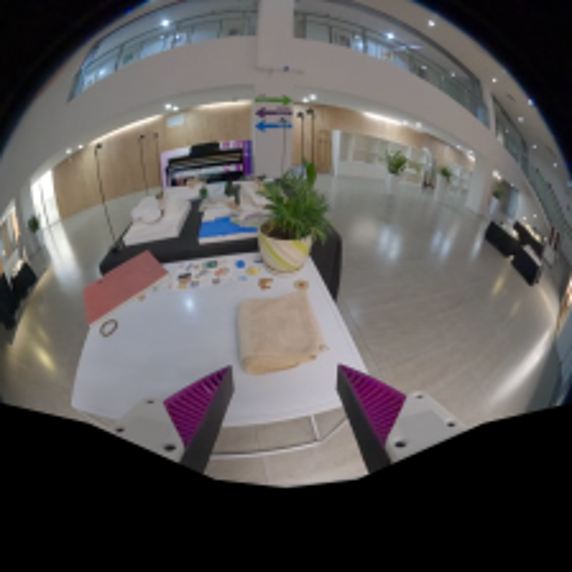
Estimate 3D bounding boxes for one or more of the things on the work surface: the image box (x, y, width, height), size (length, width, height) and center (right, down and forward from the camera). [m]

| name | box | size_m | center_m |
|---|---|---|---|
| beige folded towel | [237, 291, 90, 84] | [0.210, 0.202, 0.035] | [-0.021, 0.114, 0.556] |

